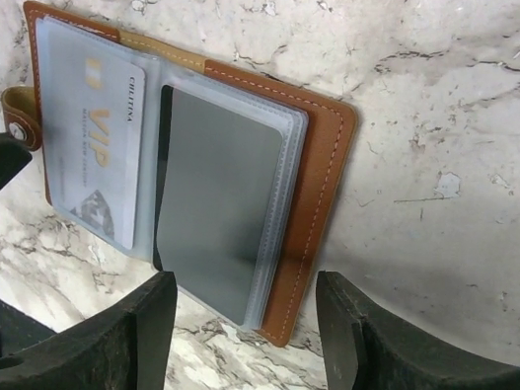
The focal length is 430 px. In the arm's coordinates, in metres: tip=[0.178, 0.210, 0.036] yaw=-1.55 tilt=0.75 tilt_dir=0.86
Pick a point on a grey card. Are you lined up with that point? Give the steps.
Grey card: at (224, 147)
Going straight down, the gripper lands at: (268, 264)
Gap right in the image: about -0.017 m
Gap up in the image: about 0.041 m
Image right, in the arm's axes = (cos(yaw), sin(yaw)) = (cos(-1.55), sin(-1.55)) = (0.021, -1.000)
Image up, in the arm's axes = (-sin(yaw), cos(yaw)) = (1.000, 0.021)
Move = gap right * image right + gap up * image up = -0.017 * (0.021, -1.000) + 0.041 * (1.000, 0.021) = (0.041, 0.018) m
Goal = tip + move = (0.178, 0.210) + (0.041, 0.018) = (0.219, 0.228) m
Distance to move = sqrt(0.041^2 + 0.018^2) = 0.045 m
Lined up (within 0.02 m)? 0.045 >= 0.02, so no
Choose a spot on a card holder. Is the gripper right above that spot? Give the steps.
Card holder: at (329, 116)
Going straight down, the gripper lands at: (268, 264)
Gap right in the image: about 0.019 m
Gap up in the image: about 0.055 m
Image right, in the arm's axes = (cos(yaw), sin(yaw)) = (cos(-1.55), sin(-1.55)) = (0.021, -1.000)
Image up, in the arm's axes = (-sin(yaw), cos(yaw)) = (1.000, 0.021)
Move = gap right * image right + gap up * image up = 0.019 * (0.021, -1.000) + 0.055 * (1.000, 0.021) = (0.055, -0.018) m
Goal = tip + move = (0.178, 0.210) + (0.055, -0.018) = (0.233, 0.192) m
Distance to move = sqrt(0.055^2 + (-0.018)^2) = 0.058 m
Lined up (within 0.02 m)? 0.058 >= 0.02, so no
